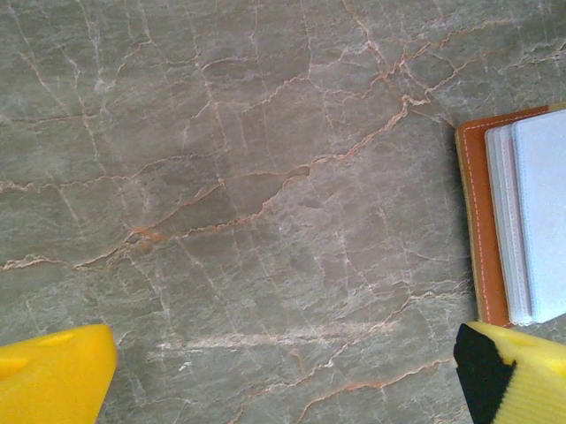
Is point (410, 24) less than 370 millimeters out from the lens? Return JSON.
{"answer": true}
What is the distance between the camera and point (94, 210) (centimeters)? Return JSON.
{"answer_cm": 12.7}
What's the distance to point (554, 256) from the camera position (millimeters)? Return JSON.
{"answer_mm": 163}
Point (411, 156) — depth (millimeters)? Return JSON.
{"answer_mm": 157}
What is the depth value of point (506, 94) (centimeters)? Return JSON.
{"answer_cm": 16.7}
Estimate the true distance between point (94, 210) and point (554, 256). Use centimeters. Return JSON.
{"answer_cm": 20.3}
